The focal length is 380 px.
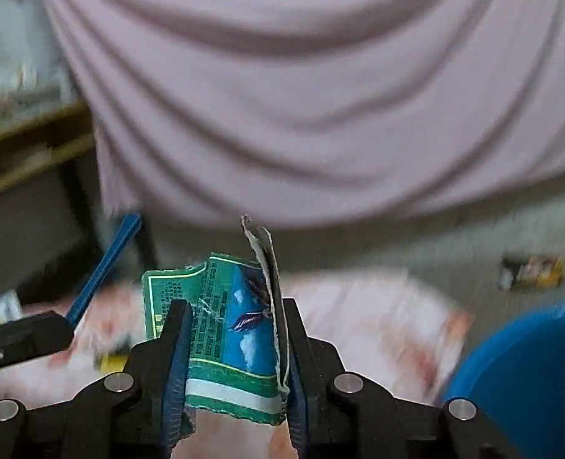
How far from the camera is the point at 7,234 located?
1109 mm

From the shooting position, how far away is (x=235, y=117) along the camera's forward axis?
1.01 meters

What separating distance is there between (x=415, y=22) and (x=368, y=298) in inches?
31.45

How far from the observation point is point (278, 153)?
1.01 meters

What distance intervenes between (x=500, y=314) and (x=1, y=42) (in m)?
1.88

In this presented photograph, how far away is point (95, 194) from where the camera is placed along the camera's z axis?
1398 millimetres

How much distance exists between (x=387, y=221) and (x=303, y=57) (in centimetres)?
53.9

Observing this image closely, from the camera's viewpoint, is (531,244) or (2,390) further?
(531,244)

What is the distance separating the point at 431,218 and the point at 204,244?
78.6 centimetres

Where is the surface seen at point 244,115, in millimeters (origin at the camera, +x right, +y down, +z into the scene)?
(-101, -312, 1005)

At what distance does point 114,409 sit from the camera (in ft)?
0.22

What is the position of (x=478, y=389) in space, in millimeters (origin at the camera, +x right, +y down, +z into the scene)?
(177, 140, 283)

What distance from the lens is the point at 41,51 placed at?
1.13 meters

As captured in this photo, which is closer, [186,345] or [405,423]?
[405,423]

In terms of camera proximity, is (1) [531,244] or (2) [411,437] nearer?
(2) [411,437]

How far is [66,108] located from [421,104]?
100.7 centimetres

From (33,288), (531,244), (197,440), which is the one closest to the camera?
(197,440)

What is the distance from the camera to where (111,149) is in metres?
1.13

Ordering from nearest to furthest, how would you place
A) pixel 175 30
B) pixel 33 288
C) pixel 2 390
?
1. pixel 2 390
2. pixel 175 30
3. pixel 33 288

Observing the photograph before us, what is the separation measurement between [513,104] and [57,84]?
139.3 centimetres

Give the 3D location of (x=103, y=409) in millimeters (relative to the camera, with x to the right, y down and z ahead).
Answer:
(-35, 38, 65)

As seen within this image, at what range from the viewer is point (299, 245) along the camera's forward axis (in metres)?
1.26

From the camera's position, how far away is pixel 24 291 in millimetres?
1125
